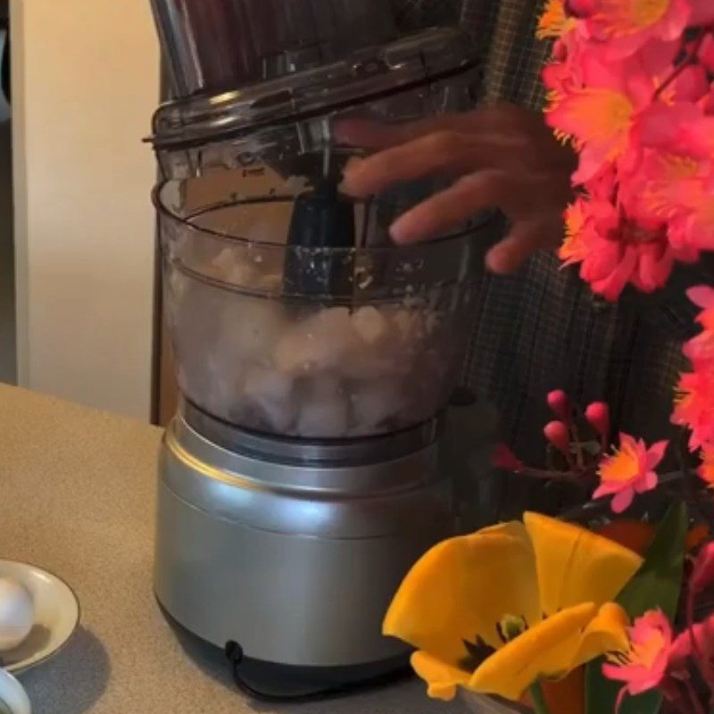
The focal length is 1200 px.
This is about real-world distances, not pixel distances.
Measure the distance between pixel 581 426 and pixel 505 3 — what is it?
1.06ft

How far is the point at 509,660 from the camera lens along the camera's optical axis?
44cm

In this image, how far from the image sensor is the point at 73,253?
6.73 feet

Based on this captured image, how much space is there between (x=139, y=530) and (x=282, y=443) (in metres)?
0.25

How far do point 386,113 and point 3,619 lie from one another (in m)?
0.39

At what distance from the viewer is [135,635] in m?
0.80

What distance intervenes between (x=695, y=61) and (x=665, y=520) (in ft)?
0.77

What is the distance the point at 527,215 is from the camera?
583 millimetres

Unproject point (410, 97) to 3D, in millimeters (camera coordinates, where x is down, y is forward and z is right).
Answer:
(-147, 677, 31)

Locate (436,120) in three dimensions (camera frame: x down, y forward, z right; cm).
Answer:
(-13, 65, 4)

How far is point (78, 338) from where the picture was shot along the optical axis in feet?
6.96

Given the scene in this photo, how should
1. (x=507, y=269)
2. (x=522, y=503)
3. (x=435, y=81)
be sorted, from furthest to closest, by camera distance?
(x=522, y=503), (x=435, y=81), (x=507, y=269)

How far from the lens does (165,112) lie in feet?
2.33

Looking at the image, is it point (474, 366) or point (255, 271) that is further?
point (474, 366)

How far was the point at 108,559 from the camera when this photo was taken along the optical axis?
2.90 ft

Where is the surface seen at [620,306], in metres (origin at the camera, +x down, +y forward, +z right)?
(-0.03, 0.79, 0.17)

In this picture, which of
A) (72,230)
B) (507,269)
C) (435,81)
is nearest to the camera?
(507,269)

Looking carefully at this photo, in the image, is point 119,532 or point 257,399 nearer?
point 257,399

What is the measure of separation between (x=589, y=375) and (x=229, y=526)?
0.31m

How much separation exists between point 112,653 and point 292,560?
0.16 metres

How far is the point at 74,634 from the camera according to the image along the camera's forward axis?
80 cm

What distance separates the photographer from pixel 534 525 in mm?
518

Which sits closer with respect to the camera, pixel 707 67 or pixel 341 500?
pixel 707 67
